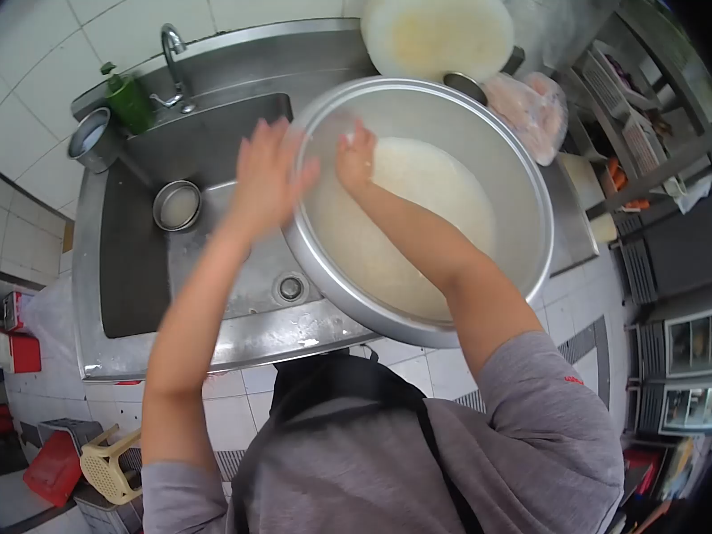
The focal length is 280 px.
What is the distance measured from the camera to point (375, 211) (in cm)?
37.3

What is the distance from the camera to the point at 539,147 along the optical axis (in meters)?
0.569

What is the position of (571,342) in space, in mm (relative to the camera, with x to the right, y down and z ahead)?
(1520, 520, 1431)

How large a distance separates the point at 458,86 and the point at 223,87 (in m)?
0.585

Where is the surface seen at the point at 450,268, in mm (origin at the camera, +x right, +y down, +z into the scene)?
(98, 1, 274)

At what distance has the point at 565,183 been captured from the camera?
0.625 m

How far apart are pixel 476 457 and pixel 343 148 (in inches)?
17.24

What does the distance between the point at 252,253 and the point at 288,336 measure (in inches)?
16.09

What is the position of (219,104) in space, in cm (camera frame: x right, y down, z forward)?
(-33.8, -41.7, 54.6)

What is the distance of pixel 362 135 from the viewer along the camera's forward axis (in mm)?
424

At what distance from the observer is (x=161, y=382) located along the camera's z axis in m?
0.202

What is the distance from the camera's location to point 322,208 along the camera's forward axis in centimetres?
46.4

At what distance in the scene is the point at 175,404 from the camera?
19.8cm

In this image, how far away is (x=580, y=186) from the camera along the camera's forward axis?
0.680 metres

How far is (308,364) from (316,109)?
15.78 inches

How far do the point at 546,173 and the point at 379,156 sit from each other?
0.514 metres

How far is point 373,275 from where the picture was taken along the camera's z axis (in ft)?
1.514
